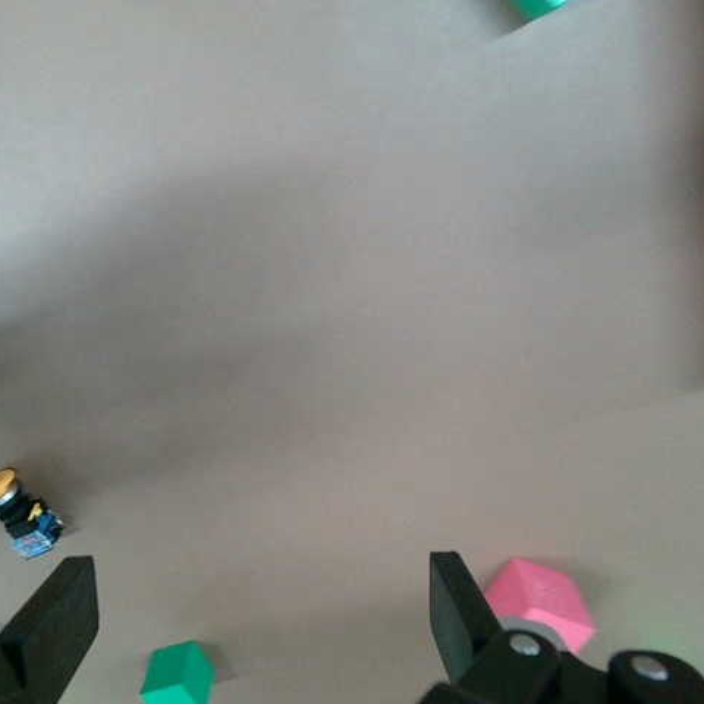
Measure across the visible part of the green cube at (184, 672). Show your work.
True size ≈ 6.7 cm
Endpoints: (147, 672), (213, 672)
Apparent size = 213 − 147 = 66 px
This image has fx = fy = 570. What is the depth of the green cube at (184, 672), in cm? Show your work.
Distance from the camera = focal length × true size ÷ apparent size = 570 × 6.7 ÷ 66 = 57.9 cm
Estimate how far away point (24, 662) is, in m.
0.11
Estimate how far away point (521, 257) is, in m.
0.40
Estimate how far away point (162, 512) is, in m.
0.52
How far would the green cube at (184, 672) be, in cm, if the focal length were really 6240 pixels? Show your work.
Distance from the camera = focal length × true size ÷ apparent size = 6240 × 6.7 ÷ 66 = 633.5 cm
